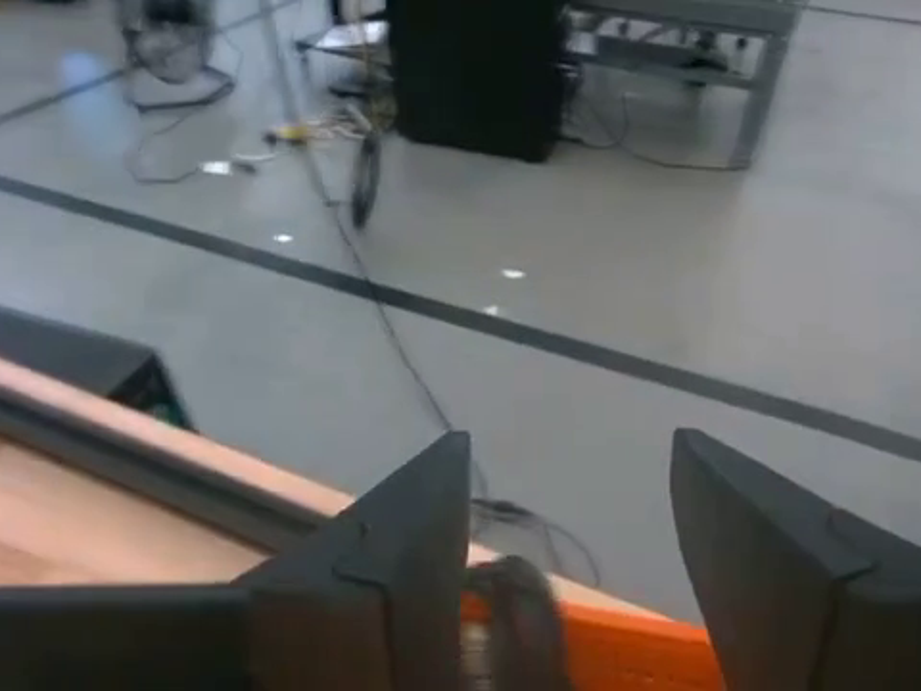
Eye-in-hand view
**Question:** Are my finger tips less than 0.17 m off from the orange bin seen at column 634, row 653? (Y/N)
**Answer:** Y

